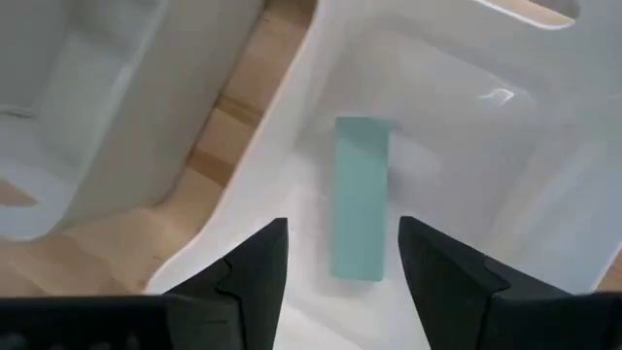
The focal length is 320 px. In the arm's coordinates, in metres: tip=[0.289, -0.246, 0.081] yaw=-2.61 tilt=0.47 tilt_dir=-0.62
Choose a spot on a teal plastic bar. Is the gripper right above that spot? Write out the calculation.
Teal plastic bar: pixel (362, 197)
Going straight down, the gripper lands at: (361, 216)
Offset right in the picture: about 0.001 m
Offset up in the picture: about 0.011 m
Picture right, in the arm's axes = (cos(yaw), sin(yaw)) = (cos(-2.61), sin(-2.61)) = (-0.862, -0.507)
Picture up, in the arm's axes = (-sin(yaw), cos(yaw)) = (0.507, -0.862)
Move = offset right * picture right + offset up * picture up = 0.001 * (-0.862, -0.507) + 0.011 * (0.507, -0.862) = (0.005, -0.010) m
Target = tip + move = (0.289, -0.246) + (0.005, -0.010) = (0.294, -0.256) m
Length of the move = sqrt(0.005^2 + (-0.010)^2) = 0.011 m
Lined up (within 0.02 m)? 0.011 < 0.02, so yes
